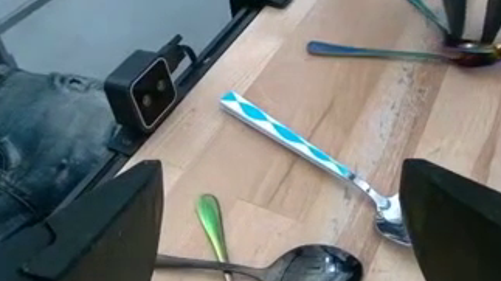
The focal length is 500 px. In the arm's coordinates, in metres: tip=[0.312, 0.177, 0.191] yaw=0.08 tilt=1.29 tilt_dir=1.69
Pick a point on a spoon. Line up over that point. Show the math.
Spoon: at (314, 277)
Going straight down, the gripper lands: below the picture
Gap right in the picture ≈ 0.011 m
Gap up in the picture ≈ 0.080 m
Picture right, in the arm's axes = (cos(yaw), sin(yaw)) = (cos(0.08), sin(0.08)) = (0.997, 0.080)
Picture up, in the arm's axes = (-sin(yaw), cos(yaw)) = (-0.080, 0.997)
Move = gap right · picture right + gap up · picture up = 0.011 · (0.997, 0.080) + 0.080 · (-0.080, 0.997) = (0.005, 0.081) m
Target = tip + move = (0.312, 0.177) + (0.005, 0.081) = (0.317, 0.258) m
Distance to move = √(0.005² + 0.081²) = 0.081 m
Already lined up (within 0.02 m)? 0.081 ≥ 0.02, so no
